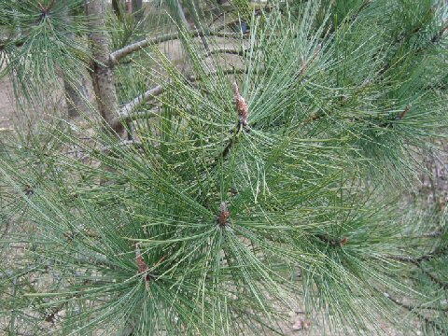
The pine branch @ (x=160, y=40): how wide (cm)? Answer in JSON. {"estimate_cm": 1.6}
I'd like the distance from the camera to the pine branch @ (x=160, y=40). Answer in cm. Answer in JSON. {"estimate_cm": 162.4}
